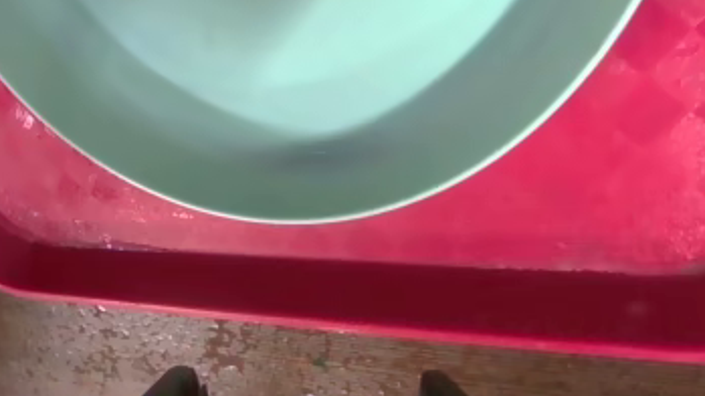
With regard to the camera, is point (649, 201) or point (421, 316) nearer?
point (649, 201)

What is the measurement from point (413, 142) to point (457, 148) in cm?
1.5

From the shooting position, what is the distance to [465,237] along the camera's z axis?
17.7cm

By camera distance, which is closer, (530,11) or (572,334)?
(530,11)

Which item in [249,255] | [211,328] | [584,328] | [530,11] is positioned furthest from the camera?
[211,328]

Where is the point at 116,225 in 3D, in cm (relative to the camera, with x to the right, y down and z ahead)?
(-8.2, 0.9, 22.2)

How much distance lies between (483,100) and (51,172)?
6.02 inches

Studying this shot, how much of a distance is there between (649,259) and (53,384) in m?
0.253

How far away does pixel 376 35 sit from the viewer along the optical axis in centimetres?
15.6

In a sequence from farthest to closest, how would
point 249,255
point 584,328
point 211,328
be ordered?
point 211,328 → point 249,255 → point 584,328

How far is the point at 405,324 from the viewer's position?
0.179m

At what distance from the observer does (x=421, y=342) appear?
206 mm

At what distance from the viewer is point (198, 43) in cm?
17.3

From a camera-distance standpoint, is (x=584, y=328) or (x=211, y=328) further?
(x=211, y=328)

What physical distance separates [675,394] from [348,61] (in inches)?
4.91

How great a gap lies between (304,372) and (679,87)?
0.149m

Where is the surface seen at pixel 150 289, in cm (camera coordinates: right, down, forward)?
(-6.7, 3.0, 21.5)

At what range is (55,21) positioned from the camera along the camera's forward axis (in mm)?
180

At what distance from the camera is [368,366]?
0.218 meters

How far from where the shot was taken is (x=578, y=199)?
0.162 metres

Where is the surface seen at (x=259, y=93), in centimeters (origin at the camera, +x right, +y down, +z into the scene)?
(-2.5, -2.8, 17.5)

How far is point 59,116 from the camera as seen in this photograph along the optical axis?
7.06 inches

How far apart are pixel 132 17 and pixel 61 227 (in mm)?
95
